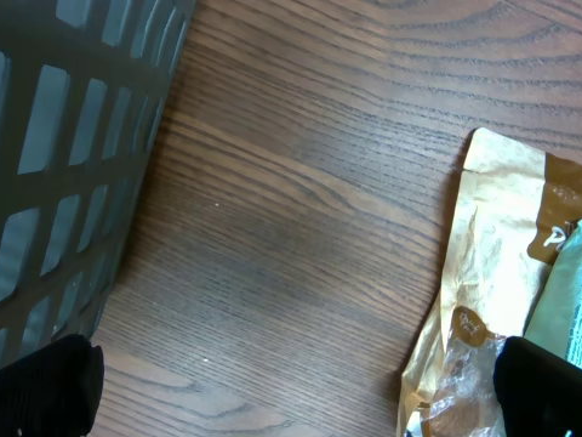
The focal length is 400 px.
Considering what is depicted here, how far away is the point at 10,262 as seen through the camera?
11.6cm

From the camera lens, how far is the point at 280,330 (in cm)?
25.6

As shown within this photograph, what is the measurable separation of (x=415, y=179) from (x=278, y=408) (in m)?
0.18

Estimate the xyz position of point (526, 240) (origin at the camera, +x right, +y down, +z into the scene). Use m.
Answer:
(0.126, 0.012, 0.211)

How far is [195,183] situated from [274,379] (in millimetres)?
139

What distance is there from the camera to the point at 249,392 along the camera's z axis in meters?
0.27

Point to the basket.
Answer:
[18, 159]

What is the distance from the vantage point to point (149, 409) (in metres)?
0.27

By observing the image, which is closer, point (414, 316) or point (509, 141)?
point (509, 141)

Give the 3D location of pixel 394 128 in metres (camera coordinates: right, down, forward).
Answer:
(0.060, -0.053, 0.230)

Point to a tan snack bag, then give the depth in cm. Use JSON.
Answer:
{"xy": [496, 231], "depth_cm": 21.1}

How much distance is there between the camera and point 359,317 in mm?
252

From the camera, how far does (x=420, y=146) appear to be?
232 mm

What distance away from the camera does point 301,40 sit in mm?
223

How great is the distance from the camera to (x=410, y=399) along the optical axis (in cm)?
24.3

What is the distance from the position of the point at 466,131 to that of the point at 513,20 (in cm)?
6.4

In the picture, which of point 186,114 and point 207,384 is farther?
point 207,384

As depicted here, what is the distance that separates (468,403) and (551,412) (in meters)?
0.18

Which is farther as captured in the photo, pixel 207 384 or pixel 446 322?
pixel 207 384
